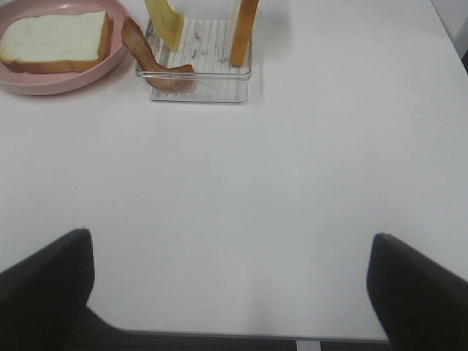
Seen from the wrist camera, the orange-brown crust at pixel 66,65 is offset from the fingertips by 20.4 cm to the left.
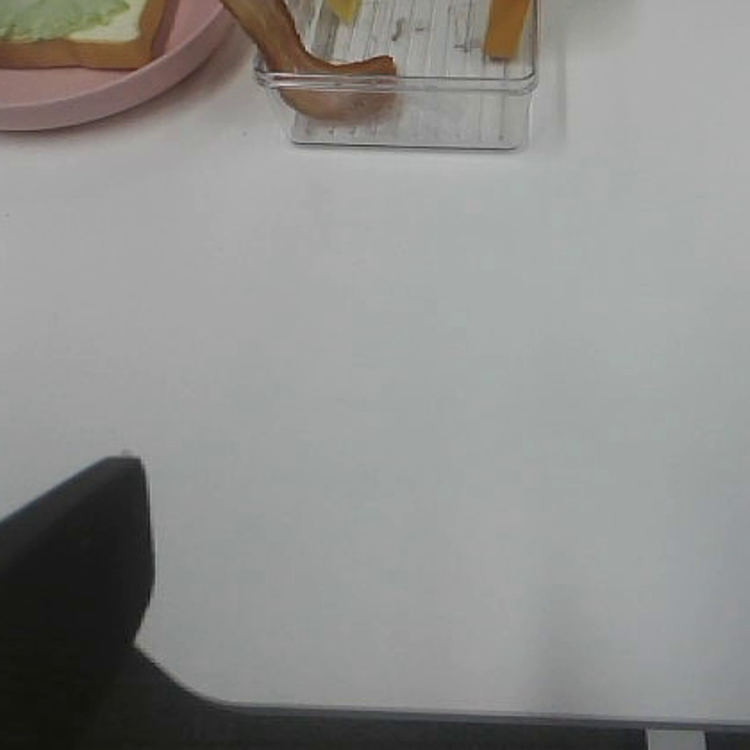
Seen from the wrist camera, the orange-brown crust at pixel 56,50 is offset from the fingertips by 21.7 cm to the left.
